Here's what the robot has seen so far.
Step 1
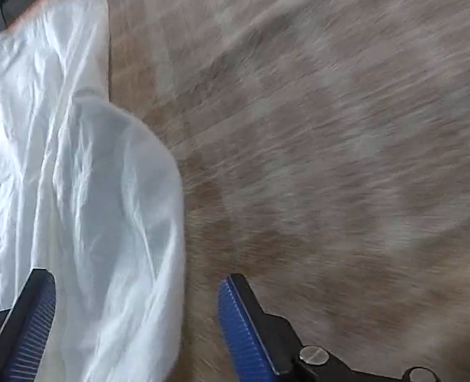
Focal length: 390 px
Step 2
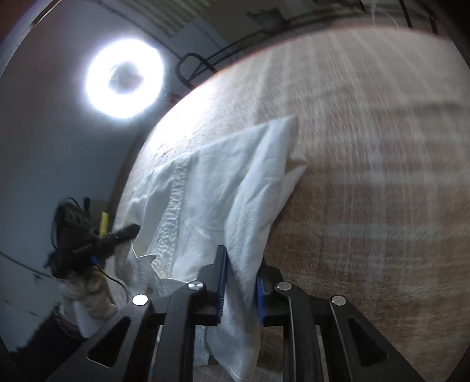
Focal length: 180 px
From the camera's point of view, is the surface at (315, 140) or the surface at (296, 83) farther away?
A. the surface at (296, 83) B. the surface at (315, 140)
A. the surface at (296, 83)
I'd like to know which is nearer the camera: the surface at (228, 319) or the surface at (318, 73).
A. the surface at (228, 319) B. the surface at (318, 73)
A. the surface at (228, 319)
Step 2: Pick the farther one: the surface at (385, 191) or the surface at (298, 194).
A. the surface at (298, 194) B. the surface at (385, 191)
A. the surface at (298, 194)
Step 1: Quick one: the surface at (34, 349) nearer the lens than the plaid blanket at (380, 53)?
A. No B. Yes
B. Yes
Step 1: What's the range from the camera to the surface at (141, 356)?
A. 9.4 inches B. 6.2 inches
B. 6.2 inches
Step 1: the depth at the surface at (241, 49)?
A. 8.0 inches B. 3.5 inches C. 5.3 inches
A. 8.0 inches
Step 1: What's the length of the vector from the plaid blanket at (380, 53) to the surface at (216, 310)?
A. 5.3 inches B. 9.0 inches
A. 5.3 inches
